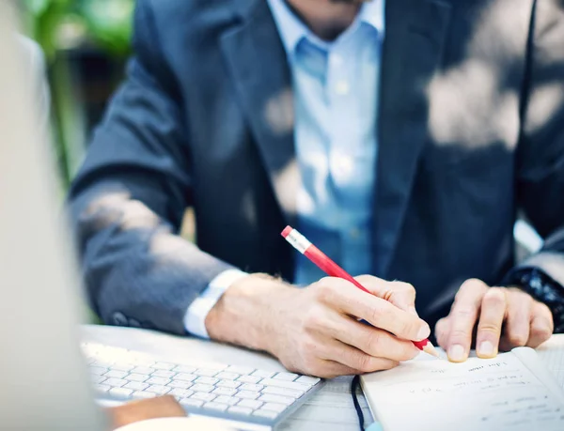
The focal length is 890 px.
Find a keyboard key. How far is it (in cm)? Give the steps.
Location: (284, 384)
Opposite edges: (260, 381), (308, 388)
Apparent size = sqrt((308 - 260)^2 + (388 - 381)^2) = 49 px
Real size ≈ 3.6 cm
Depth = focal length * real size / apparent size = 890 * 3.6 / 49 = 65.4 cm
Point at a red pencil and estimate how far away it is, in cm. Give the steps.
Location: (336, 271)
Opposite edges: (284, 230), (438, 356)
Apparent size = sqrt((438 - 284)^2 + (356 - 230)^2) = 199 px
Real size ≈ 15.8 cm
Depth = focal length * real size / apparent size = 890 * 15.8 / 199 = 70.7 cm
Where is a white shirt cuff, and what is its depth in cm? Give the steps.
Location: (209, 301)
Opposite edges: (188, 331), (233, 269)
Apparent size = sqrt((233 - 188)^2 + (331 - 269)^2) = 77 px
Real size ≈ 6.8 cm
Depth = focal length * real size / apparent size = 890 * 6.8 / 77 = 78.6 cm
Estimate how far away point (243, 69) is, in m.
0.99
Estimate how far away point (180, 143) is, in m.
1.03
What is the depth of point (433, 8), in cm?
96.4
